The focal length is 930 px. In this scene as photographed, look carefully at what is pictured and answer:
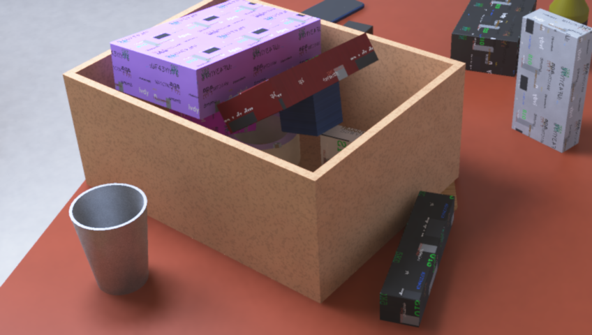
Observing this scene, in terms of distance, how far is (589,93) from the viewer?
139.6cm

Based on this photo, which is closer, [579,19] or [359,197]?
[359,197]

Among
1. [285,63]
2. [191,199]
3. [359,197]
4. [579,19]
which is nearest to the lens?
[359,197]

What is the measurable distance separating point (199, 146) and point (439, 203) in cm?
29.9

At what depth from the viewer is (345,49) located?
3.730 feet

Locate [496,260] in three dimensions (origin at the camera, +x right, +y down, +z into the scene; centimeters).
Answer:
(23.6, 11.0, 109.5)

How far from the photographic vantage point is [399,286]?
100.8 centimetres

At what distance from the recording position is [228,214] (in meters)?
1.08

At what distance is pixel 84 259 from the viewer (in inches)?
44.66

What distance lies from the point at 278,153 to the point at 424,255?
27.3cm

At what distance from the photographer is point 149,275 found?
1.10m

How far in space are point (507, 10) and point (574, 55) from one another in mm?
333

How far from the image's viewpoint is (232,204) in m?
1.07

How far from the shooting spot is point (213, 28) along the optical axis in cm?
120.4

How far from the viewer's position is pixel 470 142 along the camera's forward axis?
1303 millimetres

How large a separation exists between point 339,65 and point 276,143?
0.15m

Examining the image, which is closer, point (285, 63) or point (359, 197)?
point (359, 197)

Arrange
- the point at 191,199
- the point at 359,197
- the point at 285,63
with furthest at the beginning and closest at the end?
the point at 285,63, the point at 191,199, the point at 359,197

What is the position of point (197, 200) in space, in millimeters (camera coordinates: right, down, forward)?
(-116, 39, 1107)

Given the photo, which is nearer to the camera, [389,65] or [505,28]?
[389,65]

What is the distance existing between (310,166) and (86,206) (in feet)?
1.08

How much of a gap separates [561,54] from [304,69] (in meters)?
0.35

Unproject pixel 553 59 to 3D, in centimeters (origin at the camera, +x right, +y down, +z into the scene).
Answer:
(33.5, -14.1, 121.5)
